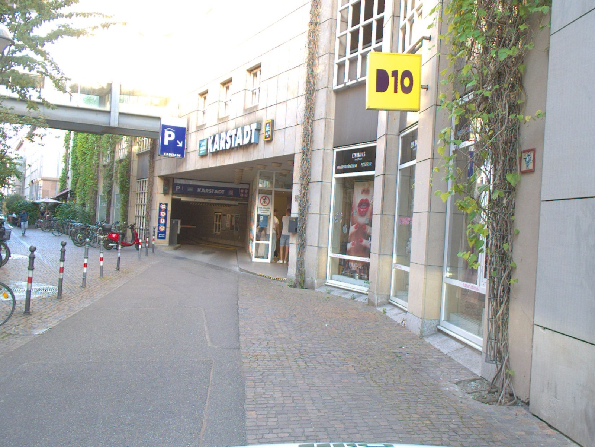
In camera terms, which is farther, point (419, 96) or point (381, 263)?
point (381, 263)

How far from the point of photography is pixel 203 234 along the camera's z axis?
37.5 m

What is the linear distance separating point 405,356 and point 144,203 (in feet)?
85.6

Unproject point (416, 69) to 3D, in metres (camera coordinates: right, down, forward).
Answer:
(1.80, -2.21, 8.99)

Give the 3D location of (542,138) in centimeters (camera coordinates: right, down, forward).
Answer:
(224, -74, 542)

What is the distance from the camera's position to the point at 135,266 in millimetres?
19109

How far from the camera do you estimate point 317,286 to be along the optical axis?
14401mm

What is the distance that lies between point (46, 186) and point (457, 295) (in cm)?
8059

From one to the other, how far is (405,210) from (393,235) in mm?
524

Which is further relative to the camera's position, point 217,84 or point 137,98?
point 137,98

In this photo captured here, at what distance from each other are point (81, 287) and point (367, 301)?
6.35m

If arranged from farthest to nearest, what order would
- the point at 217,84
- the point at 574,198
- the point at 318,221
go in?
1. the point at 217,84
2. the point at 318,221
3. the point at 574,198

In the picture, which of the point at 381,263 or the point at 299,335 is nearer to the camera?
the point at 299,335

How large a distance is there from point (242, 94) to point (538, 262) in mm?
15150

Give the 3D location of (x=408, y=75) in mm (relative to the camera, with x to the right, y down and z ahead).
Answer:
(1674, -2112, 8975)

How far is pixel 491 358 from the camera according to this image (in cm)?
597

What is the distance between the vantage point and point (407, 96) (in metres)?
8.98

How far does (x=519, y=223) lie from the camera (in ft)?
18.8

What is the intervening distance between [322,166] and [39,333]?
778 cm

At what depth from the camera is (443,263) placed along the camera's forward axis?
8.73m

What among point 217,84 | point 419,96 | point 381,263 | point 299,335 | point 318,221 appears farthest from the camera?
point 217,84

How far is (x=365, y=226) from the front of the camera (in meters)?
13.5

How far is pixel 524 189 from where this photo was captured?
5667mm
